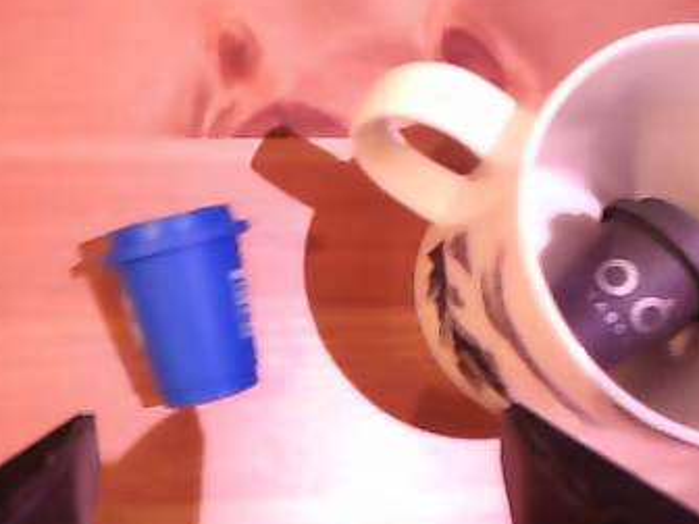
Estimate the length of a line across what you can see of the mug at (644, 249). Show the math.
Actual size ≈ 7.6 cm
Opposite edges: (613, 41), (672, 436)
Size in pixels = √((672 - 613)² + (436 - 41)²) = 399 px
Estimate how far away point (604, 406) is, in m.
0.175
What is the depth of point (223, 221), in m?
0.217
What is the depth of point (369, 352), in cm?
24.5
